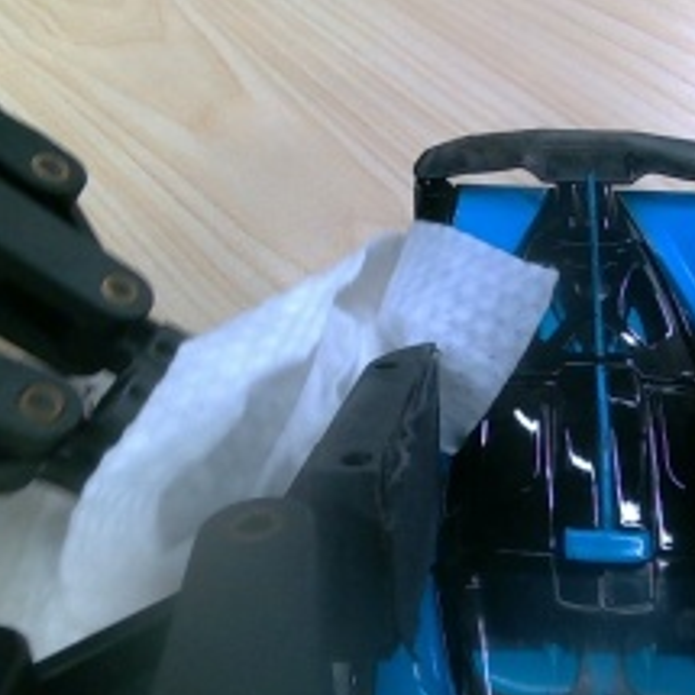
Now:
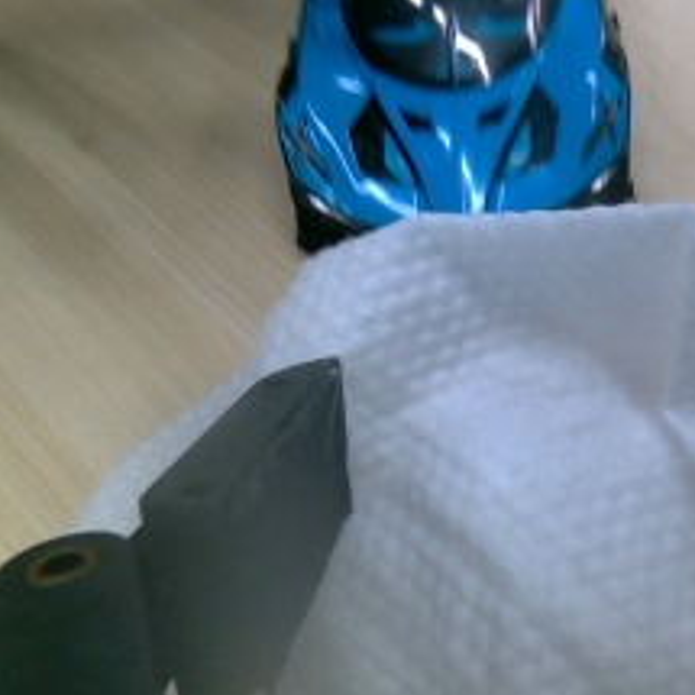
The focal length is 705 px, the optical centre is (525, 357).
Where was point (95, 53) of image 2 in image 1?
hidden
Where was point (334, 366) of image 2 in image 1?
on the gripper
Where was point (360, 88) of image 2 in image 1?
out of view
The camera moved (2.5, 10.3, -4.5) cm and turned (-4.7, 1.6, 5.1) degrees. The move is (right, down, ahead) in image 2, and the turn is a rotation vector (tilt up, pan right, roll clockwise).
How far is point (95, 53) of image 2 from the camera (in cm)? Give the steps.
Match in image 1: hidden, so can't triangulate
Depth by eye ≈ 17.7 cm
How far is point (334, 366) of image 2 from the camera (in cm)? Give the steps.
Match in image 1: it moves with the camera, so can't triangulate
Depth by eye ≈ 8.9 cm
